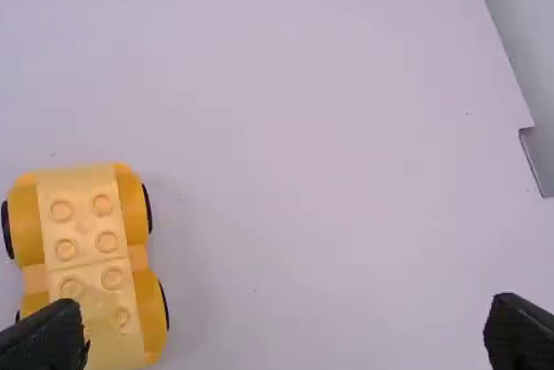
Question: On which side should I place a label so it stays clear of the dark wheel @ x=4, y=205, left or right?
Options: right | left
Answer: right

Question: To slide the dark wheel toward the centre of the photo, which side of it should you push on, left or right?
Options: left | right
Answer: left

